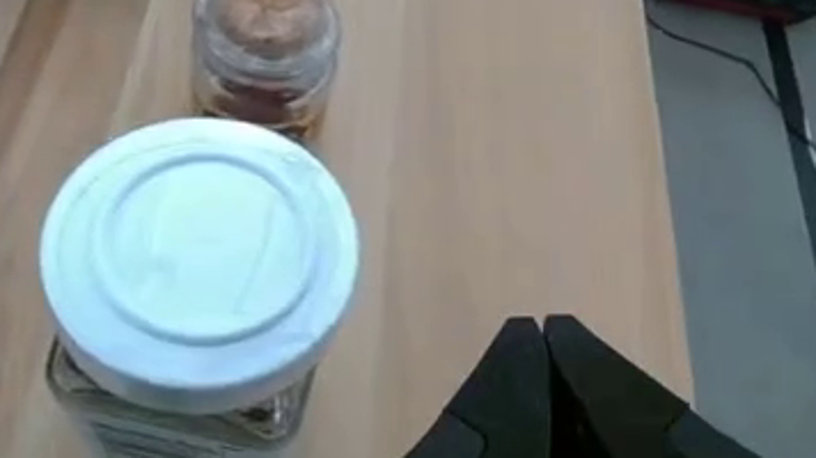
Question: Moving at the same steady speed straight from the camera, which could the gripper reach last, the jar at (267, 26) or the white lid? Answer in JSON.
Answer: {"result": "the jar"}

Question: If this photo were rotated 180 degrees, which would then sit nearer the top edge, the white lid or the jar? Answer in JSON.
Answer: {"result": "the white lid"}

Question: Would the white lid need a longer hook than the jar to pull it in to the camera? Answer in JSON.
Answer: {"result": "no"}

